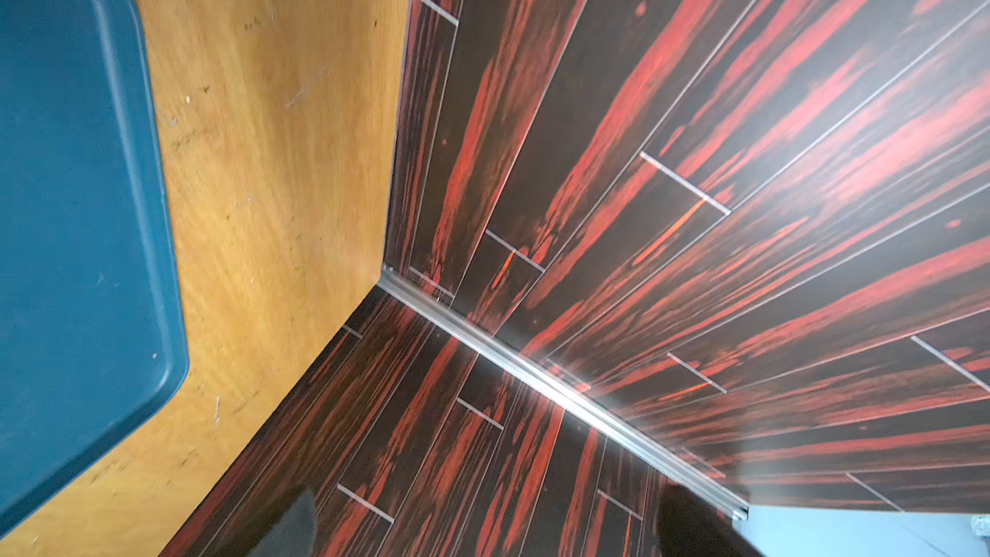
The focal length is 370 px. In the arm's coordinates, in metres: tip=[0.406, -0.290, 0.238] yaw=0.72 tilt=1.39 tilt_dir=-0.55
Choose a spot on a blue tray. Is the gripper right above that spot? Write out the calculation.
Blue tray: pixel (64, 331)
Spot straight below the gripper: left of the image
Error right in the image ≈ -0.104 m, ignoring height (the point only appears right of the landing spot because of the viewpoint)
Error up in the image ≈ -0.114 m
Image right, in the arm's axes = (cos(yaw), sin(yaw)) = (cos(0.72), sin(0.72)) = (0.752, 0.659)
Image up, in the arm's axes = (-sin(yaw), cos(yaw)) = (-0.659, 0.752)
Move = error right × image right + error up × image up = -0.104 × (0.752, 0.659) + (-0.114) × (-0.659, 0.752) = (-0.003, -0.154) m
New position = tip + move = (0.406, -0.290) + (-0.003, -0.154) = (0.403, -0.444) m
Length of the move = √((-0.003)² + (-0.154)²) = 0.154 m
Lined up (within 0.02 m)? 0.154 ≥ 0.02, so no
